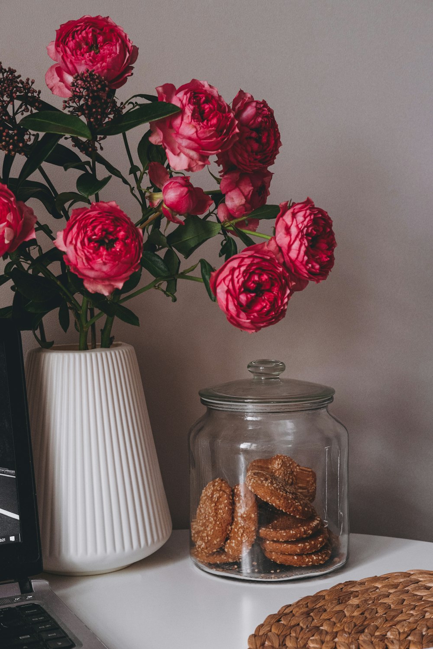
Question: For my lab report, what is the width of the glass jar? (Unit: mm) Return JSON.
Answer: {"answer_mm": 157}

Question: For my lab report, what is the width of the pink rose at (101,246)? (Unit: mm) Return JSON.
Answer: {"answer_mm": 75}

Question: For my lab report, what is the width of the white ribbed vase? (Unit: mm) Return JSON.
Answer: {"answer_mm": 118}

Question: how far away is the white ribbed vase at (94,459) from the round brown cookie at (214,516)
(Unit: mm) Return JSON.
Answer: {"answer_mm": 130}

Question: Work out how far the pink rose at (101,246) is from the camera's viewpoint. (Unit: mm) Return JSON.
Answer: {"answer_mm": 785}

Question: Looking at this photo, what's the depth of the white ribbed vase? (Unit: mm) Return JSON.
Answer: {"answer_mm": 880}

